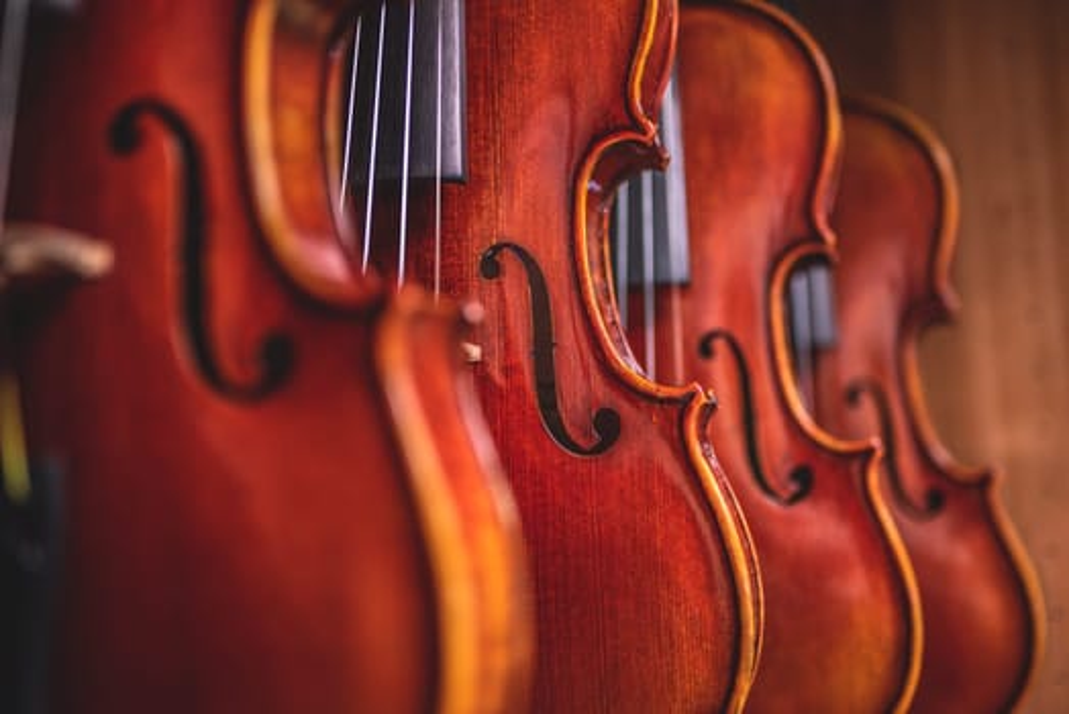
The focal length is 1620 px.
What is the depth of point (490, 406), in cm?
46.9
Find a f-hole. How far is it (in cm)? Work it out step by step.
Pixel: (194, 258)
Opposite edges: (139, 100), (253, 398)
Size in the image = sqrt((253 - 139)^2 + (398 - 100)^2) = 319 px
True size: about 7.4 cm
Depth = focal length * true size / size in the image = 1620 * 7.4 / 319 = 37.6 cm
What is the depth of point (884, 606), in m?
0.563
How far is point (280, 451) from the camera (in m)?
0.358
